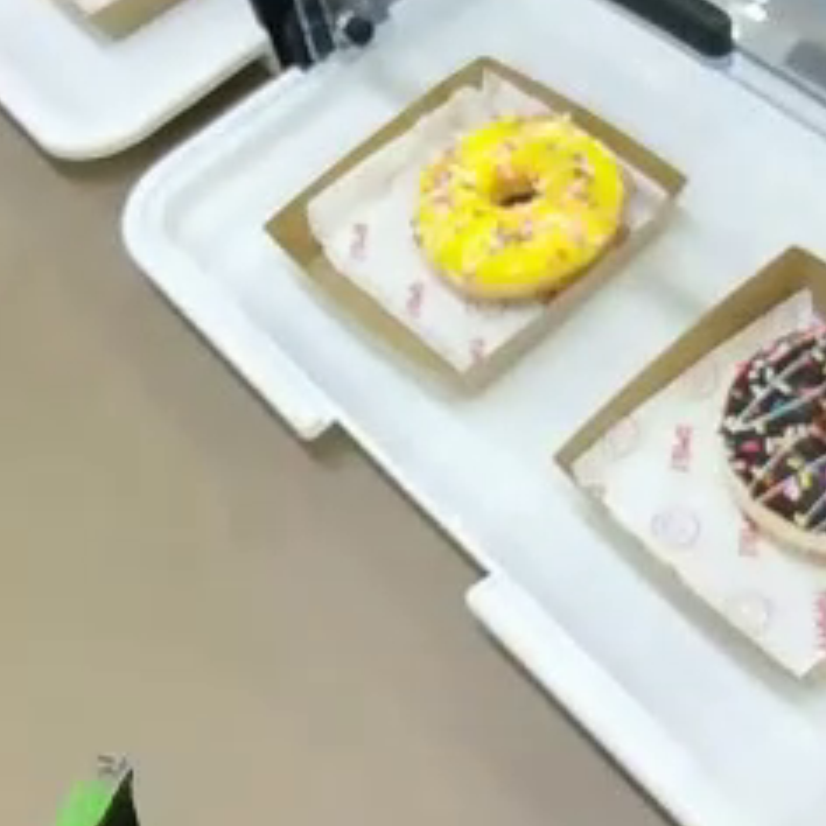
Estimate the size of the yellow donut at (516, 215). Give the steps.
Actual size ~ 8.8 cm
Opposite edges: (450, 277), (589, 138)
Apparent size = sqrt((589 - 450)**2 + (277 - 138)**2) = 197 px
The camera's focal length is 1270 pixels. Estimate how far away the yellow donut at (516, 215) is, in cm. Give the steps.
Distance from the camera = focal length * actual size / apparent size = 1270 * 8.8 / 197 = 56.7 cm
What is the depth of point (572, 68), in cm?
61.1
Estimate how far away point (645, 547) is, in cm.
47.6
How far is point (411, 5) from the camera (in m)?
0.63
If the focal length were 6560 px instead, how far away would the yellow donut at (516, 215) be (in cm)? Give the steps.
Distance from the camera = focal length * actual size / apparent size = 6560 * 8.8 / 197 = 293.0 cm
